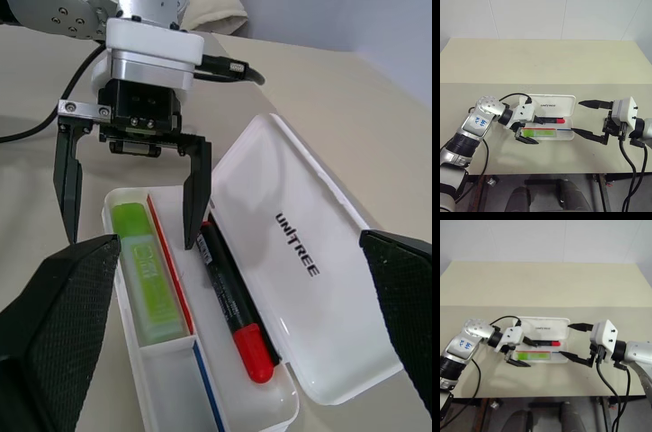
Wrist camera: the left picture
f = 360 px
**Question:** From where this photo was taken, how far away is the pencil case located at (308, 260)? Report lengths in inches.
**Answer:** 8.9 inches.

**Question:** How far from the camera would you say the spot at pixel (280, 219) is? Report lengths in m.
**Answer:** 0.246 metres.

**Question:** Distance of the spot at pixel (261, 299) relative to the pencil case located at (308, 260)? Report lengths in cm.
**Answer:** 4.8 centimetres.

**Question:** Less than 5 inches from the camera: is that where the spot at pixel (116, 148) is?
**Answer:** No.

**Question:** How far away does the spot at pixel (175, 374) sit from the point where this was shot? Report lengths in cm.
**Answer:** 21.6 centimetres.

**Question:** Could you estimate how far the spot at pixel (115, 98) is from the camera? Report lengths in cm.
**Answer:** 20.6 centimetres.

